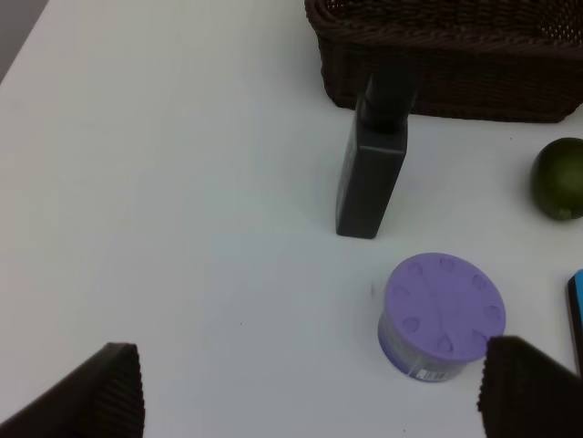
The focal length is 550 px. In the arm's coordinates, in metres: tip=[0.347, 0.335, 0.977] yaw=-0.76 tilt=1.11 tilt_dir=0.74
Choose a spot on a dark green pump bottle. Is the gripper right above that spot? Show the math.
Dark green pump bottle: pixel (373, 174)
Spot straight below the gripper: below the image
Offset right in the image ≈ 0.070 m
Offset up in the image ≈ 0.208 m
Image right, in the arm's axes = (cos(yaw), sin(yaw)) = (cos(-0.76), sin(-0.76)) = (0.725, -0.689)
Image up, in the arm's axes = (-sin(yaw), cos(yaw)) = (0.689, 0.725)
Move = offset right × image right + offset up × image up = 0.070 × (0.725, -0.689) + 0.208 × (0.689, 0.725) = (0.194, 0.103) m
Goal = tip + move = (0.347, 0.335) + (0.194, 0.103) = (0.541, 0.438) m
Length of the move = √(0.194² + 0.103²) = 0.220 m
Lined up (within 0.02 m)? 0.220 ≥ 0.02, so no
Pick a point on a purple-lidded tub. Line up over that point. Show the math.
Purple-lidded tub: pixel (442, 315)
Spot straight below the gripper: below the image
Offset right in the image ≈ 0.113 m
Offset up in the image ≈ 0.121 m
Image right, in the arm's axes = (cos(yaw), sin(yaw)) = (cos(-0.76), sin(-0.76)) = (0.725, -0.689)
Image up, in the arm's axes = (-sin(yaw), cos(yaw)) = (0.689, 0.725)
Move = offset right × image right + offset up × image up = 0.113 × (0.725, -0.689) + 0.121 × (0.689, 0.725) = (0.165, 0.010) m
Goal = tip + move = (0.347, 0.335) + (0.165, 0.010) = (0.512, 0.345) m
Length of the move = √(0.165² + 0.010²) = 0.165 m
Lined up to begin with (within 0.02 m)? 0.165 ≥ 0.02, so no
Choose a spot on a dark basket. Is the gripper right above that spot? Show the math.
Dark basket: pixel (455, 64)
Spot straight below the gripper: below the image
Offset right in the image ≈ 0.151 m
Offset up in the image ≈ 0.339 m
Image right, in the arm's axes = (cos(yaw), sin(yaw)) = (cos(-0.76), sin(-0.76)) = (0.725, -0.689)
Image up, in the arm's axes = (-sin(yaw), cos(yaw)) = (0.689, 0.725)
Move = offset right × image right + offset up × image up = 0.151 × (0.725, -0.689) + 0.339 × (0.689, 0.725) = (0.343, 0.142) m
Goal = tip + move = (0.347, 0.335) + (0.343, 0.142) = (0.690, 0.477) m
Length of the move = √(0.343² + 0.142²) = 0.371 m
Lined up (within 0.02 m)? 0.371 ≥ 0.02, so no
